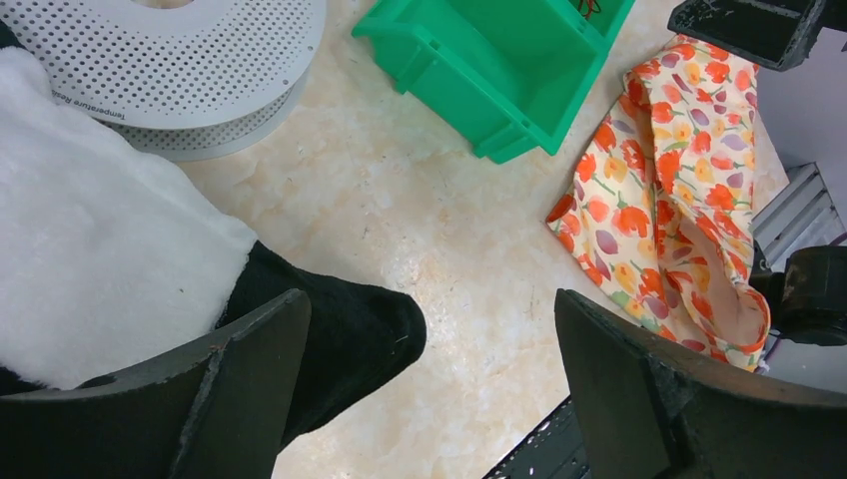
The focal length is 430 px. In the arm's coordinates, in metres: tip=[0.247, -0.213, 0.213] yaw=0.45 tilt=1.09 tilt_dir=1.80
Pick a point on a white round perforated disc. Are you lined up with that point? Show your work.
White round perforated disc: pixel (178, 69)
Where the gripper would land if lowered straight down: (355, 303)
Offset right in the picture ≈ -0.105 m
Offset up in the picture ≈ 0.132 m
Picture right, in the arm's axes = (cos(yaw), sin(yaw)) = (cos(0.45), sin(0.45)) = (0.900, 0.435)
Picture up, in the arm's axes = (-sin(yaw), cos(yaw)) = (-0.435, 0.900)
Move = offset right × picture right + offset up × picture up = -0.105 × (0.900, 0.435) + 0.132 × (-0.435, 0.900) = (-0.152, 0.073) m
New position = tip + move = (0.247, -0.213) + (-0.152, 0.073) = (0.095, -0.140) m
Distance to move = √((-0.152)² + 0.073²) = 0.169 m
Lined up (within 0.02 m)? 0.169 ≥ 0.02, so no
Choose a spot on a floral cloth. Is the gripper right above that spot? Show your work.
Floral cloth: pixel (651, 217)
Where the gripper would land if lowered straight down: (355, 303)
Offset right in the picture ≈ 0.334 m
Offset up in the picture ≈ 0.098 m
Picture right, in the arm's axes = (cos(yaw), sin(yaw)) = (cos(0.45), sin(0.45)) = (0.900, 0.435)
Picture up, in the arm's axes = (-sin(yaw), cos(yaw)) = (-0.435, 0.900)
Move = offset right × picture right + offset up × picture up = 0.334 × (0.900, 0.435) + 0.098 × (-0.435, 0.900) = (0.258, 0.233) m
New position = tip + move = (0.247, -0.213) + (0.258, 0.233) = (0.505, 0.020) m
Distance to move = √(0.258² + 0.233²) = 0.348 m
Lined up (within 0.02 m)? 0.348 ≥ 0.02, so no
